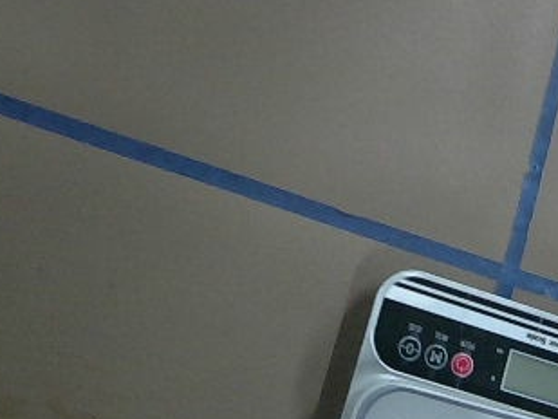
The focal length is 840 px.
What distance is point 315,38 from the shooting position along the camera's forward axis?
0.444 m

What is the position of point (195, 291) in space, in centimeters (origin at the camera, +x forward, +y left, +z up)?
(42.8, 4.1, -4.1)

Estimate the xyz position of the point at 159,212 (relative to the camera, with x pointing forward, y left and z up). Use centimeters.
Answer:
(42.8, 5.9, -0.1)

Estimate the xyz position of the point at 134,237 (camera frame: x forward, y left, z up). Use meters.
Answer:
(0.425, 0.071, -0.014)

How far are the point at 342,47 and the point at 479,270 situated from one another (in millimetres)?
141

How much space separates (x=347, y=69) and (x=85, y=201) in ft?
0.494

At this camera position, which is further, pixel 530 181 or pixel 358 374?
pixel 530 181

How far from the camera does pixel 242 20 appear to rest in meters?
0.439

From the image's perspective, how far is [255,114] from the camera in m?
0.437

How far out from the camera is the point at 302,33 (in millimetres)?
443

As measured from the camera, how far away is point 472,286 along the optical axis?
449mm

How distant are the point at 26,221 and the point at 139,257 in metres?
0.057

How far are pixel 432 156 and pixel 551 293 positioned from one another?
10.1cm

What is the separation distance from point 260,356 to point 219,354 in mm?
21

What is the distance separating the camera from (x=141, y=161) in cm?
42.8

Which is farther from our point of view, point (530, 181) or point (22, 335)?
point (530, 181)

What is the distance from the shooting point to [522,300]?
45.3 cm

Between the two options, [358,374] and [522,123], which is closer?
[358,374]

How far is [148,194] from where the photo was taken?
427 mm

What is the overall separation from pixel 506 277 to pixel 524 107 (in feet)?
0.312

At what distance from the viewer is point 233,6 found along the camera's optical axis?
1.440 ft
